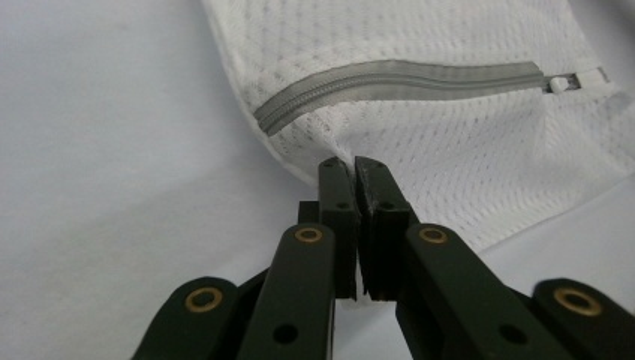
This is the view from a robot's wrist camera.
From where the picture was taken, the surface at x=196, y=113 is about 4.9 inches away.
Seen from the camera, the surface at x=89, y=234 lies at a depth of 4.0 inches.
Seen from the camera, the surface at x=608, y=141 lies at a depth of 8.8 inches.
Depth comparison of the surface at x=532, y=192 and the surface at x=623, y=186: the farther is the surface at x=623, y=186.
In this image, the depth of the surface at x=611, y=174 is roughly 8.4 inches.
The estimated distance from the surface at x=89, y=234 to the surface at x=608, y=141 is 12.0 inches.
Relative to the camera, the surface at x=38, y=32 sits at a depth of 4.5 inches.
